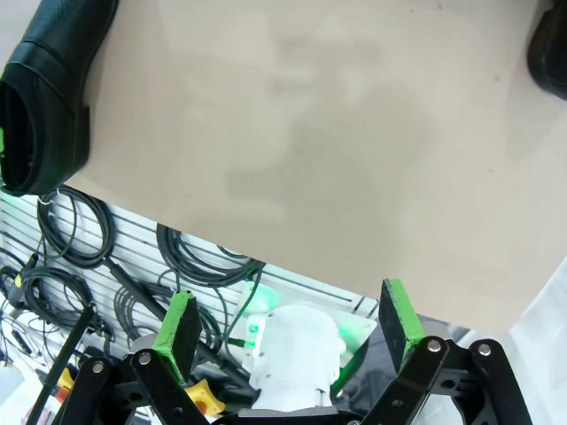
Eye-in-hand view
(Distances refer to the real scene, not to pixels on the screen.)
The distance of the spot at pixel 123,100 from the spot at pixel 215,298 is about 386 millimeters.
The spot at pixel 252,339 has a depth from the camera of 537 millimeters.
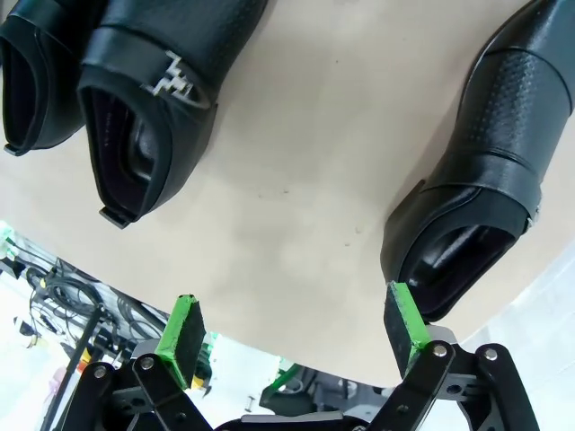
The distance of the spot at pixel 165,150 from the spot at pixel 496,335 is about 1655 millimeters.
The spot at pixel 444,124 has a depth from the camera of 225 millimeters.
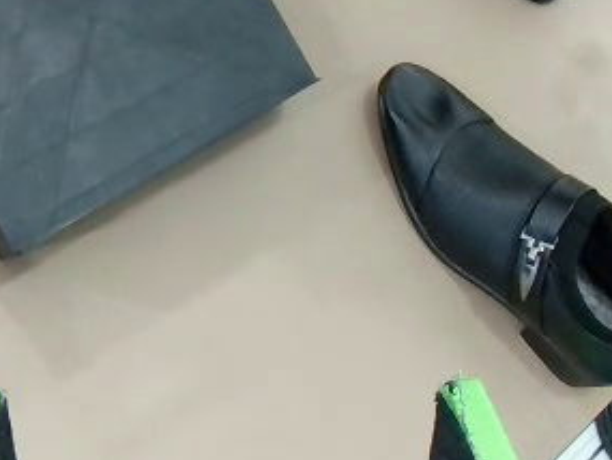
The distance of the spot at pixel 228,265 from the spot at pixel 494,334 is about 196 millimeters.
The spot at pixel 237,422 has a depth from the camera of 463 millimeters.
